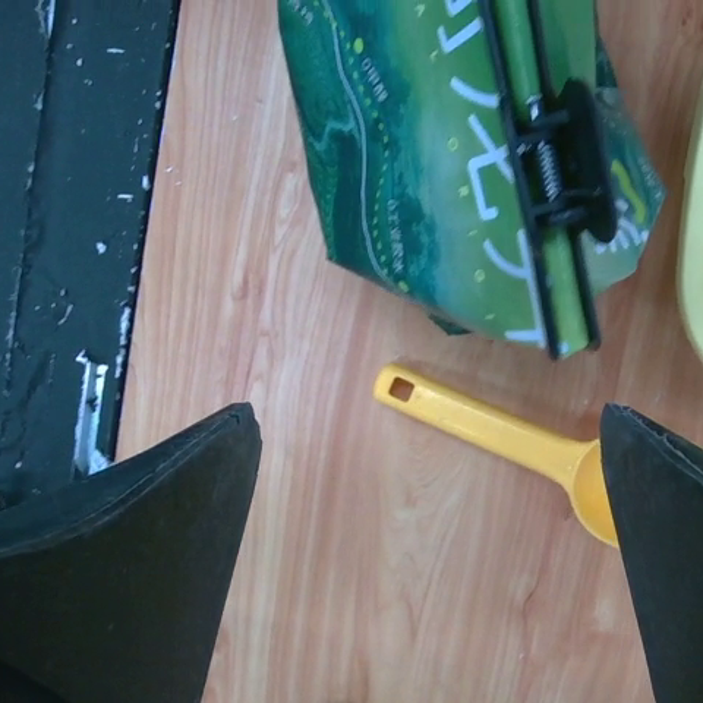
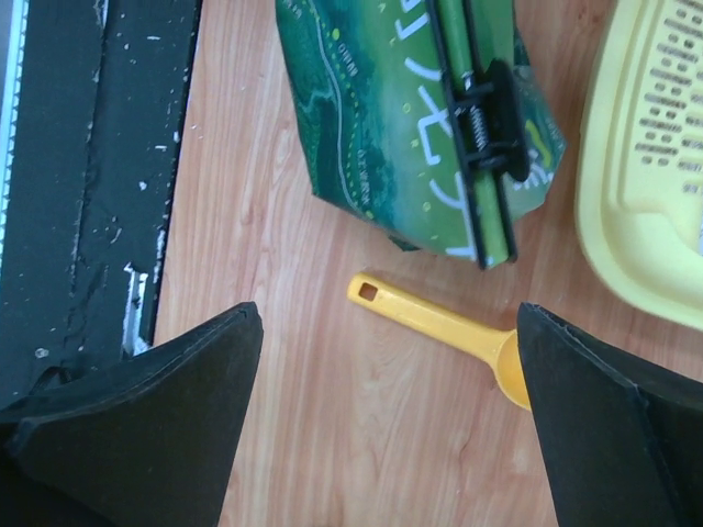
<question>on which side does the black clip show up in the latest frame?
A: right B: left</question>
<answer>A</answer>
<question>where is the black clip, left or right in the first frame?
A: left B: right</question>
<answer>B</answer>
